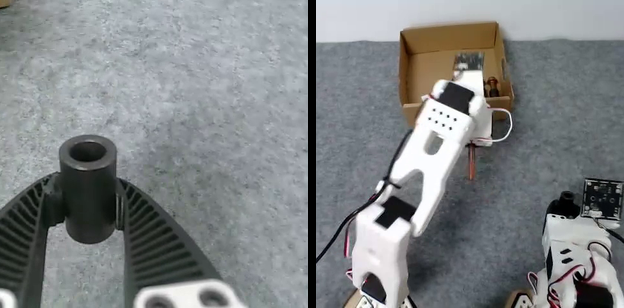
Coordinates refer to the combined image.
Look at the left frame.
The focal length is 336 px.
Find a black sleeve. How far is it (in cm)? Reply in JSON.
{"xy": [87, 180], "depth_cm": 11.1}
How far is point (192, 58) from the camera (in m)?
0.285
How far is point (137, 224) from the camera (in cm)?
10.3
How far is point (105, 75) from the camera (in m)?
0.276
